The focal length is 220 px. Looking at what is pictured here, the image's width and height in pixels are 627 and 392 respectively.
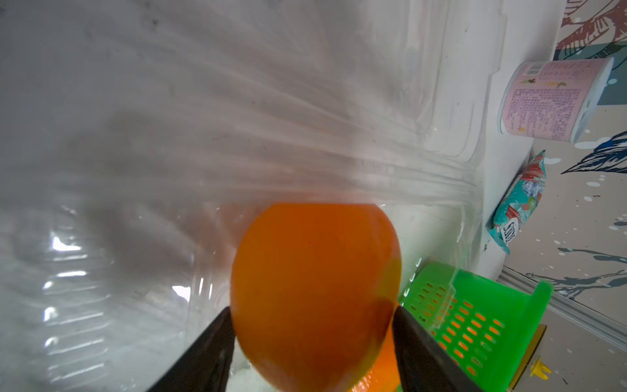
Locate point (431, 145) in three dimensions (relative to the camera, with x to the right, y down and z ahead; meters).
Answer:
(0.100, -0.036, 0.185)

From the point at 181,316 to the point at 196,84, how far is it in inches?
3.73

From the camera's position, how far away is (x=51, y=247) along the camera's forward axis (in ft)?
0.226

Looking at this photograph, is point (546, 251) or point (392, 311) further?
point (546, 251)

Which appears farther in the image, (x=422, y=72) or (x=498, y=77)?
(x=498, y=77)

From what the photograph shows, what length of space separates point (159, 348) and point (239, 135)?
9.8 cm

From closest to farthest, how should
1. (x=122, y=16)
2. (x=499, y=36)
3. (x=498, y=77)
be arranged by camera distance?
(x=122, y=16) → (x=499, y=36) → (x=498, y=77)

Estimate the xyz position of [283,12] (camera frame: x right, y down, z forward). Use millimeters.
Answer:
(-11, -65, 86)

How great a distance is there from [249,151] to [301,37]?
0.050 meters

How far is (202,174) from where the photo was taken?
8.8 cm

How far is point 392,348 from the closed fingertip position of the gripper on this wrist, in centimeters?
7.2

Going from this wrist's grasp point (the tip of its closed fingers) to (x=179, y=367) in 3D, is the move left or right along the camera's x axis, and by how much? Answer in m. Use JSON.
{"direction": "left", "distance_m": 0.039}

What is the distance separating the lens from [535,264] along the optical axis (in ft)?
2.052

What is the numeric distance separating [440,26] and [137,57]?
0.552 ft

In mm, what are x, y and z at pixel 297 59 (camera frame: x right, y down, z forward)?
(-6, -53, 95)

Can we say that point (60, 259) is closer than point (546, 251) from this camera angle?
Yes

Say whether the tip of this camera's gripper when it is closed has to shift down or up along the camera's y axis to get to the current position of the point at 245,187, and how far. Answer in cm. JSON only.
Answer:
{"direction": "up", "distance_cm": 5.2}

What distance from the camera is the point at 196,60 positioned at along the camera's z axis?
2.94 inches

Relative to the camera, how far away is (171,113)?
7.6 centimetres

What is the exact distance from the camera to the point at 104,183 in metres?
0.071

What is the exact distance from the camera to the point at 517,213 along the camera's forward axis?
1.230ft

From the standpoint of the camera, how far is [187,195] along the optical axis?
0.087 metres

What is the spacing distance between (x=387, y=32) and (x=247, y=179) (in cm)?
10.4

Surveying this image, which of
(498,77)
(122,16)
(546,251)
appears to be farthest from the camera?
(546,251)

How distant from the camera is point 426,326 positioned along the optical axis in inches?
8.40

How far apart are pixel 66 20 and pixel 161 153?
0.121ft

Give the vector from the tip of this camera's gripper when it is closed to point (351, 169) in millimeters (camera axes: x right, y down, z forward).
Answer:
(24, -63, 41)
